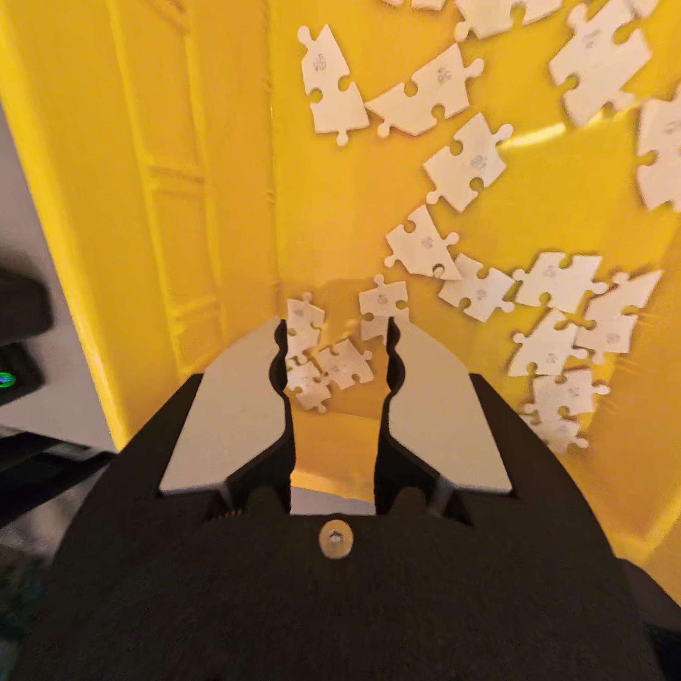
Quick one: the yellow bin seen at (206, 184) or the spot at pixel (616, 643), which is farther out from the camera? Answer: the yellow bin seen at (206, 184)
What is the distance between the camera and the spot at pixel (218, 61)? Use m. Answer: 0.103m
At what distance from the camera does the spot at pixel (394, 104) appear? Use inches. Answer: 4.9in
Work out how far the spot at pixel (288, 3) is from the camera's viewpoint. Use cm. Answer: 12.2cm
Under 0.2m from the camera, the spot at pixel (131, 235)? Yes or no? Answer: yes
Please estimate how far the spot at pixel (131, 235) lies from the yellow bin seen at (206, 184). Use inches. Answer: 1.5in
